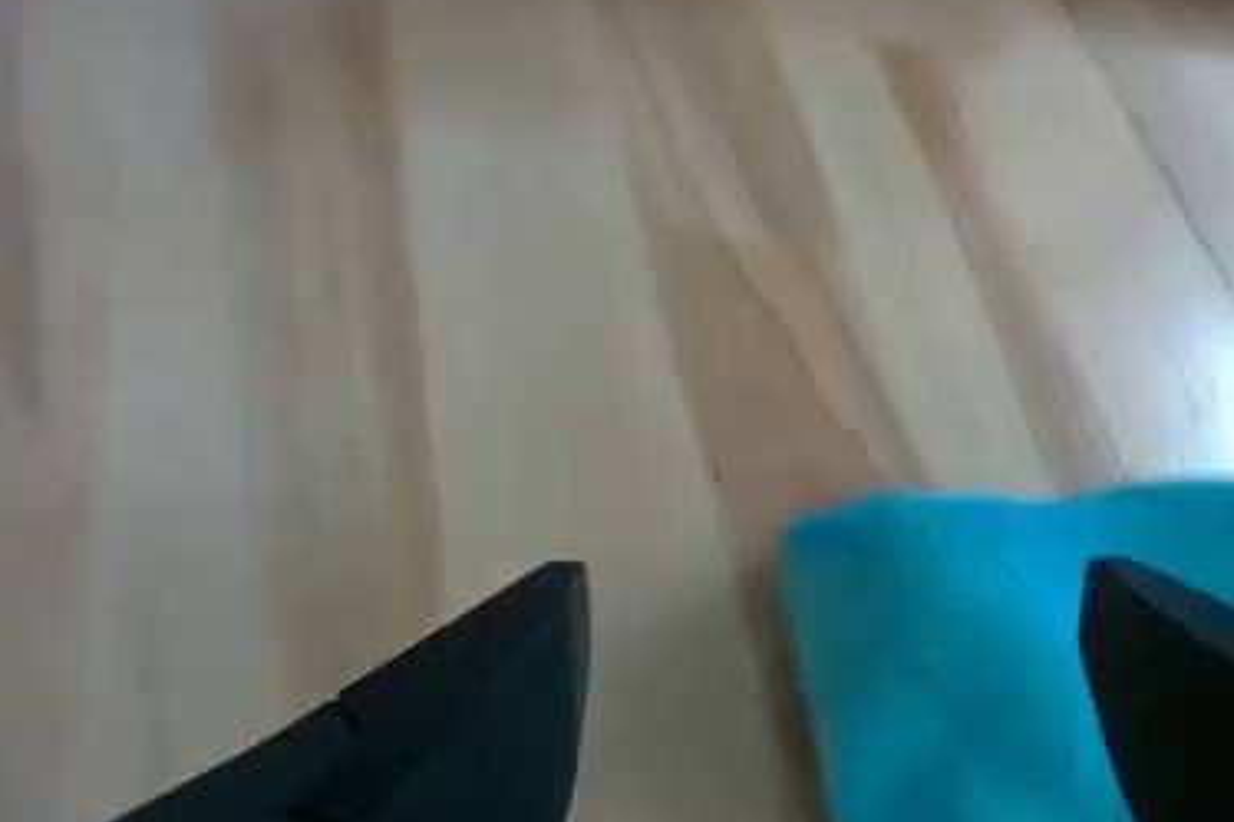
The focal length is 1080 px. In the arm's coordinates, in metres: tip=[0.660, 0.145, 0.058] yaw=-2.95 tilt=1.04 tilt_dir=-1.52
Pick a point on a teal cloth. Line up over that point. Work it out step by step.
Teal cloth: pixel (935, 579)
Spot straight below the gripper: (744, 797)
Gap right in the image ≈ 0.025 m
Gap up in the image ≈ 0.027 m
Image right, in the arm's axes = (cos(yaw), sin(yaw)) = (cos(-2.95), sin(-2.95)) = (-0.982, -0.190)
Image up, in the arm's axes = (-sin(yaw), cos(yaw)) = (0.190, -0.982)
Move = gap right × image right + gap up × image up = 0.025 × (-0.982, -0.190) + 0.027 × (0.190, -0.982) = (-0.019, -0.031) m
Target = tip + move = (0.660, 0.145) + (-0.019, -0.031) = (0.641, 0.114) m
Length of the move = √((-0.019)² + (-0.031)²) = 0.036 m
Already lined up (within 0.02 m)? 0.036 ≥ 0.02, so no
